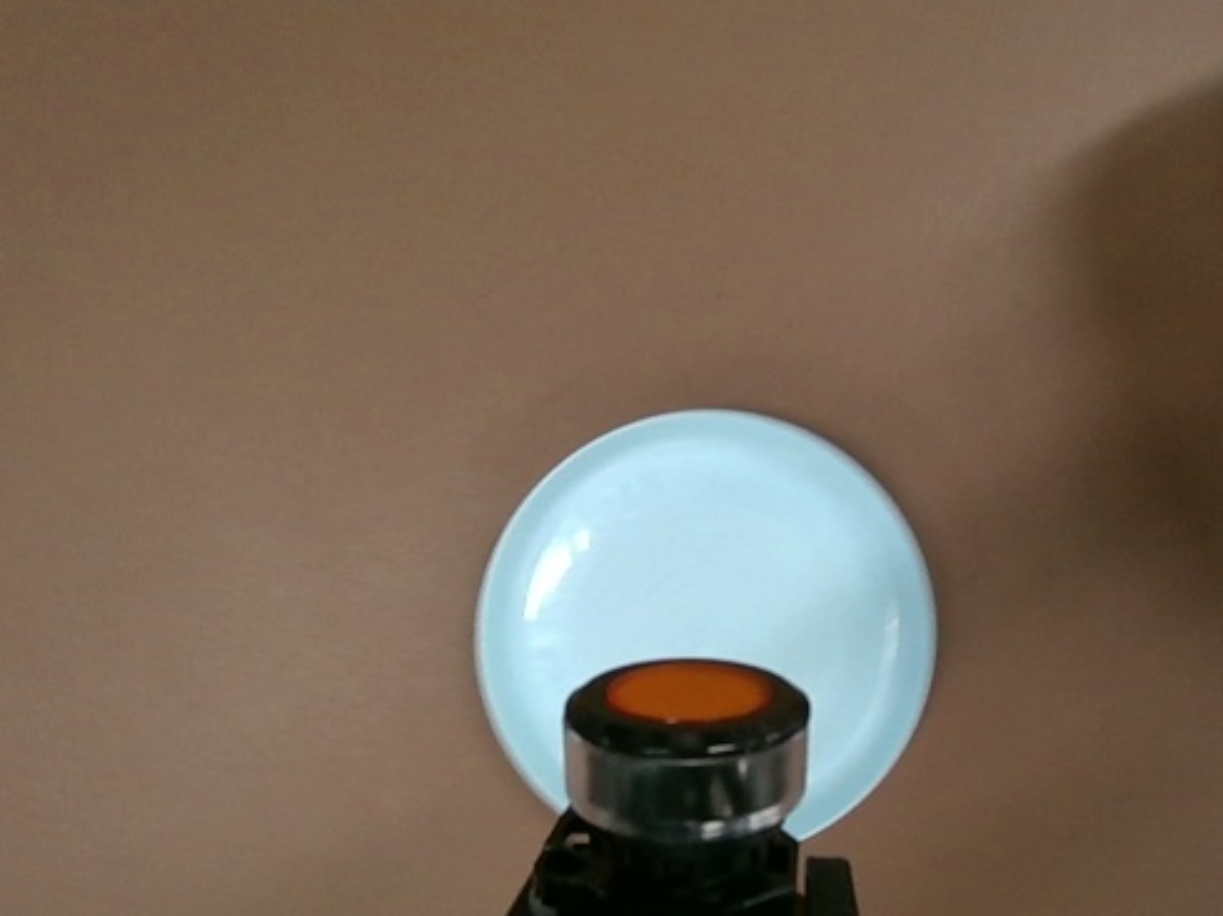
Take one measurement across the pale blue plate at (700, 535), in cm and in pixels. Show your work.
Actual size ≈ 18.6 cm
Edges: (482, 589), (933, 644)
Apparent size = sqrt((933 - 482)^2 + (644 - 589)^2) = 454 px
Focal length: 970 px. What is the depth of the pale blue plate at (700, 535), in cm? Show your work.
Distance = focal length * actual size / apparent size = 970 * 18.6 / 454 = 39.7 cm
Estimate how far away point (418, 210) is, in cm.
39.3
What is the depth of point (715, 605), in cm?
40.6
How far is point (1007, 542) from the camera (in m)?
0.413
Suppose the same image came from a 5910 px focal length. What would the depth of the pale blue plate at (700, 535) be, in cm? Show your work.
Distance = focal length * actual size / apparent size = 5910 * 18.6 / 454 = 242.1 cm
